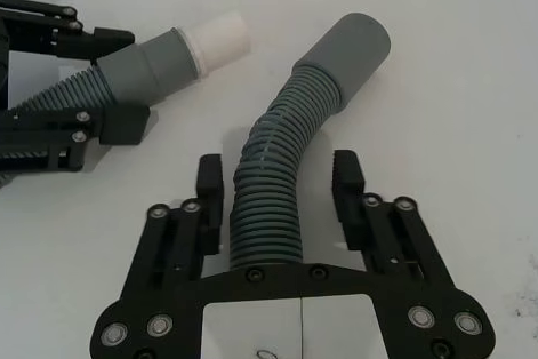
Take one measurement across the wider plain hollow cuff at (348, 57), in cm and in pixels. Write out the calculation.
Real span ≈ 2.4 cm
Edges: (325, 34), (368, 78)
Apparent span = sqrt((368 - 325)^2 + (78 - 34)^2) = 62 px
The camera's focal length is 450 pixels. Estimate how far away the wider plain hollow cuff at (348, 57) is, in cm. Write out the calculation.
Depth = focal length * real span / apparent span = 450 * 2.4 / 62 = 17.4 cm
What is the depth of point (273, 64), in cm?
20.8
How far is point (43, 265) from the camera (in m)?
0.16
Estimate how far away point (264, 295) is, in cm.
10.8
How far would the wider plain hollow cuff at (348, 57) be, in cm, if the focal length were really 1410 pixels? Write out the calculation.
Depth = focal length * real span / apparent span = 1410 * 2.4 / 62 = 54.6 cm
